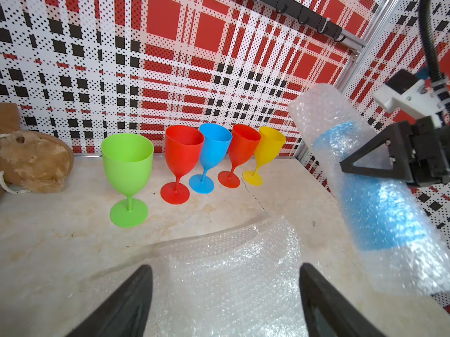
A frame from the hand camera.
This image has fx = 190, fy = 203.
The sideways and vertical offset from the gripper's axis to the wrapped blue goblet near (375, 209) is 18.9 centimetres to the right and 6.4 centimetres down.
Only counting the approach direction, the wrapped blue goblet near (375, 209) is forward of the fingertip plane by 12.6 centimetres.
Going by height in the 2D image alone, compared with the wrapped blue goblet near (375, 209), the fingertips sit lower.
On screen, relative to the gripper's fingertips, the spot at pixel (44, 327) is lower.
